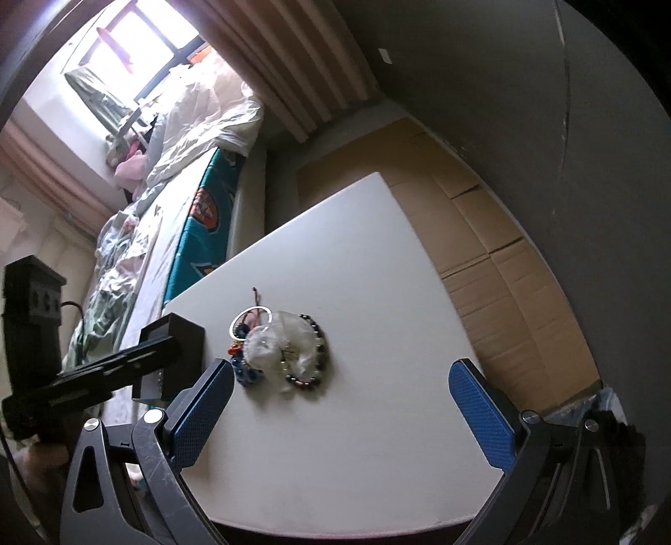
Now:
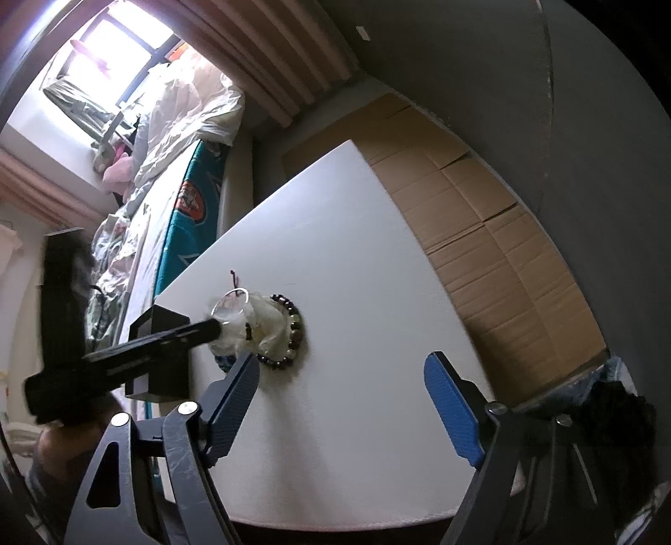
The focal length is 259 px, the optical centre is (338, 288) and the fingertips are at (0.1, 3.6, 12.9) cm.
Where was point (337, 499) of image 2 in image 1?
[356, 510]
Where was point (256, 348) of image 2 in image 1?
[290, 370]
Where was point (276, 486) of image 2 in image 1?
[295, 498]
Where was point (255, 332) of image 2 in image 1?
[285, 352]
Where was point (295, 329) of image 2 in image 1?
[321, 352]
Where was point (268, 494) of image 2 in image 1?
[286, 506]
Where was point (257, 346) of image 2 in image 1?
[291, 367]
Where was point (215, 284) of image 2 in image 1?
[235, 299]
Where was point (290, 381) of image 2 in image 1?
[316, 401]
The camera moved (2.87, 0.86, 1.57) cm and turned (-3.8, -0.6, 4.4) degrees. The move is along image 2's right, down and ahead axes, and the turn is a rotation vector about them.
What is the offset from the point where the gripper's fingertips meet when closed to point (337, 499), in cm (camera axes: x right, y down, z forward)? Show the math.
Match in image 1: (356, 510)
Lens distortion: too large to triangulate
Estimated depth ≈ 14.1 cm
Right of the camera ≈ 0.0 cm
Down from the camera ≈ 15.2 cm
Offset = (right, down, depth) - fingertips = (0.0, 15.2, 14.1) - (0.1, 3.6, 12.9) = (-0.1, 11.6, 1.2) cm
Is that point where the fingertips would close? no
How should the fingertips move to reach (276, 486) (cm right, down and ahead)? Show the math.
Match in image 1: (295, 498)
Lens distortion: too large to triangulate
Estimated depth ≈ 16.7 cm
Right of the camera ≈ -5.2 cm
Down from the camera ≈ 16.7 cm
Offset = (right, down, depth) - fingertips = (-5.2, 16.7, 16.7) - (0.1, 3.6, 12.9) = (-5.3, 13.1, 3.8) cm
Is that point where the fingertips would close? no
